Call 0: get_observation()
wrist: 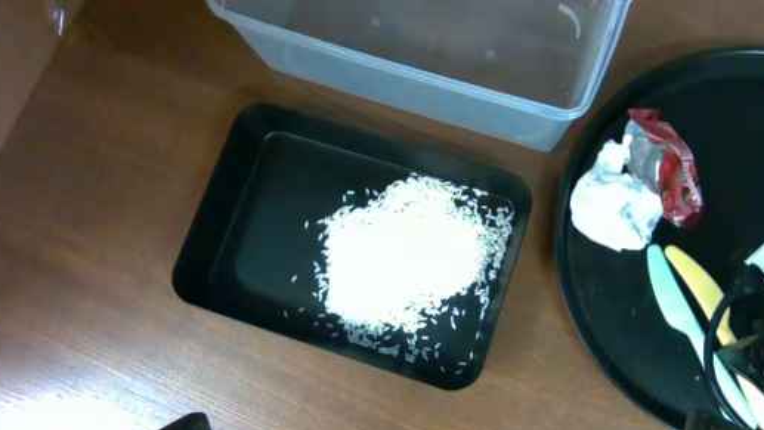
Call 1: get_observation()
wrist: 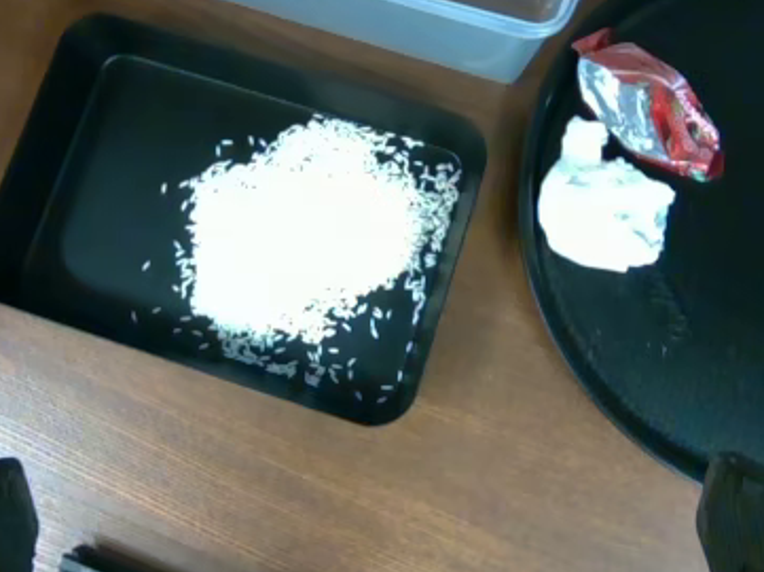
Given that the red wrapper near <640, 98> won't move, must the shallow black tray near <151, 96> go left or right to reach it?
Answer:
Right
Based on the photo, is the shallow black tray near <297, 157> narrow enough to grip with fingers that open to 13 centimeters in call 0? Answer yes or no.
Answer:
No
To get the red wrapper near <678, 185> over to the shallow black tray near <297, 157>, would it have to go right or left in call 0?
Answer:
Left
